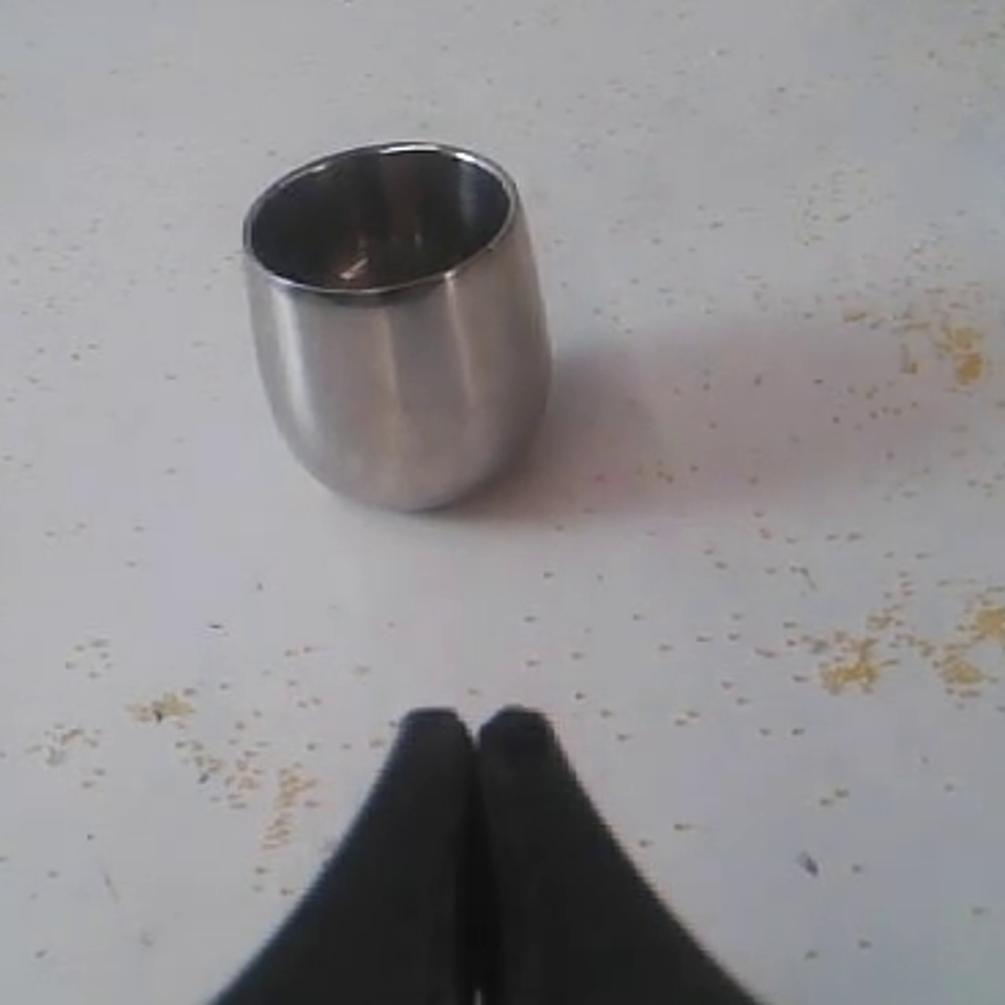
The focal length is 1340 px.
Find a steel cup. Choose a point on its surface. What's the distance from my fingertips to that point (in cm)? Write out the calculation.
Where the fingertips would meet: at (473, 809), depth ≈ 12.0 cm
Steel cup: at (397, 320), depth ≈ 30.4 cm
Ahead = object depth - fingertip depth = 30.4 - 12.0 = 18.4 cm
Right of the fingertips ≈ -1.5 cm
Down from the fingertips ≈ -6.1 cm
Total distance = √(ahead² + right² + down²) = √(18.4² + (-1.5)² + (-6.1)²) = 19.4 cm
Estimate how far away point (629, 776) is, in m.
0.284
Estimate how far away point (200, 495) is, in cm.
36.8
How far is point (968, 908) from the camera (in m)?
0.255
